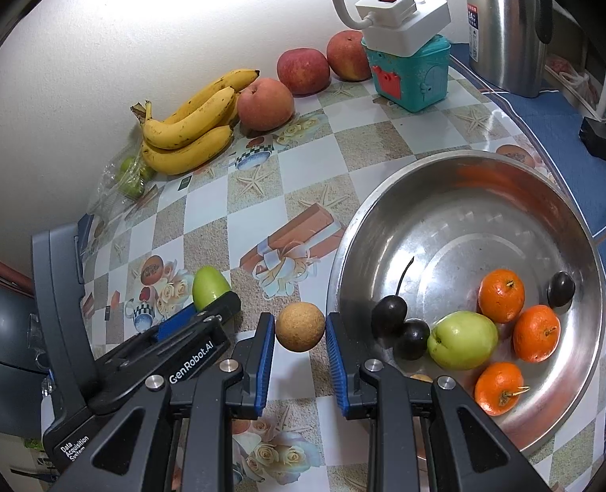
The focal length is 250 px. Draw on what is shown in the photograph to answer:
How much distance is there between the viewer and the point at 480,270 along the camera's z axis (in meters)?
0.151

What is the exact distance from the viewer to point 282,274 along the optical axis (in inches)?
8.14

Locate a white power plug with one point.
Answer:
(401, 18)

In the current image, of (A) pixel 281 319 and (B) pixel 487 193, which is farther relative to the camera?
(B) pixel 487 193

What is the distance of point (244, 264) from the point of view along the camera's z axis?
0.223 metres

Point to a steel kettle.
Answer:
[505,35]

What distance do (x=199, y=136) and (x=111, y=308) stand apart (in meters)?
0.293

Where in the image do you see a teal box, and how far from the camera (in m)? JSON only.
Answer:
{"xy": [412, 76], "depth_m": 0.183}

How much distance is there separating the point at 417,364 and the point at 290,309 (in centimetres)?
10.4

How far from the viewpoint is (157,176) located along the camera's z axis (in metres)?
0.368

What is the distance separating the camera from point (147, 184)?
0.372m

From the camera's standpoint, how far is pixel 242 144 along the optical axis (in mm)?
301

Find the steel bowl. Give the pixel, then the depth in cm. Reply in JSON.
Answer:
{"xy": [497, 189], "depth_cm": 15.5}

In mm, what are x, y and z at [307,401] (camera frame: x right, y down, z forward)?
(4, 118, 158)

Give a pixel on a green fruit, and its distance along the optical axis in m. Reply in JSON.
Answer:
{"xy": [463, 340], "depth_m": 0.109}

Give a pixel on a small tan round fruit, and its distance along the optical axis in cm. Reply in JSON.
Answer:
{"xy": [300, 326], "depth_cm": 11.4}

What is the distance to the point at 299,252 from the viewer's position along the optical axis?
209 millimetres

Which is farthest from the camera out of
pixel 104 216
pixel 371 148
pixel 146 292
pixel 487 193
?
pixel 104 216

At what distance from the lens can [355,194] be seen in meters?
0.211

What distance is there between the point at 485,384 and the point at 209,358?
0.165 metres

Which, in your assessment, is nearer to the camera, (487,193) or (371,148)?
(487,193)

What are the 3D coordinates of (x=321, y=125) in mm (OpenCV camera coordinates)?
(22, -141, 261)

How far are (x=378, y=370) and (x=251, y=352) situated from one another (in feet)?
0.160
